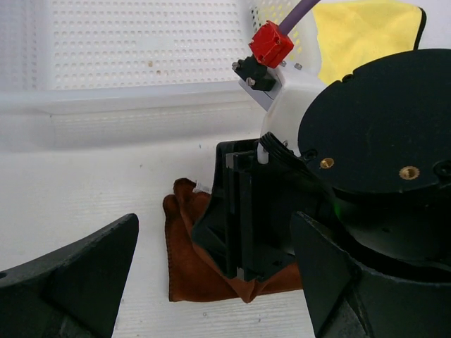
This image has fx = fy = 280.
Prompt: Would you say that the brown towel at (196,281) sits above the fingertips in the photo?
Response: no

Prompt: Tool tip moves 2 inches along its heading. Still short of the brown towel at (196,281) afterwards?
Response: no

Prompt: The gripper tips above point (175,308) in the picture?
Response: yes

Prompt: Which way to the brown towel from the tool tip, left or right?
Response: left

